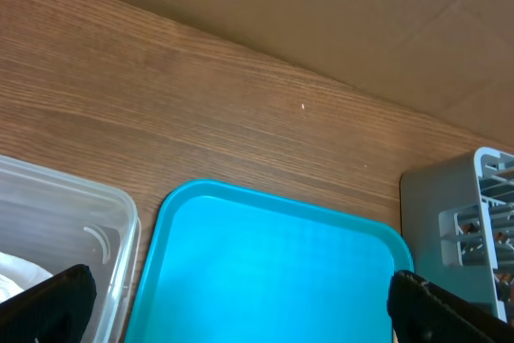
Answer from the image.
(1) Tell me whether the teal tray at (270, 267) sits left of the fingers.
(A) Yes
(B) No
Solution: (B) No
(2) Depth estimate for the teal tray, please.
(A) 33.2 centimeters
(B) 62.0 centimeters
Solution: (A) 33.2 centimeters
